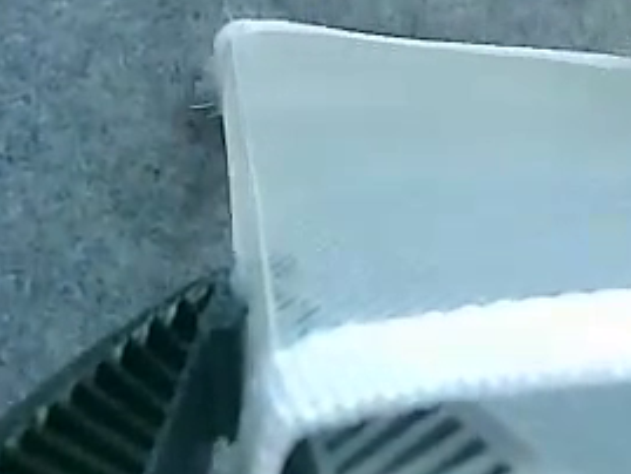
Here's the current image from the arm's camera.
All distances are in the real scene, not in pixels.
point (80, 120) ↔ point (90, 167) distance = 1.5 cm
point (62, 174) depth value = 29.7 cm
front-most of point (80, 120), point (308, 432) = Point (308, 432)
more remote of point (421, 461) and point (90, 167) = Point (90, 167)
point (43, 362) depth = 28.3 cm
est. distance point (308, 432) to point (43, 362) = 19.3 cm
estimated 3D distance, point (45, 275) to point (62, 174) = 2.9 cm
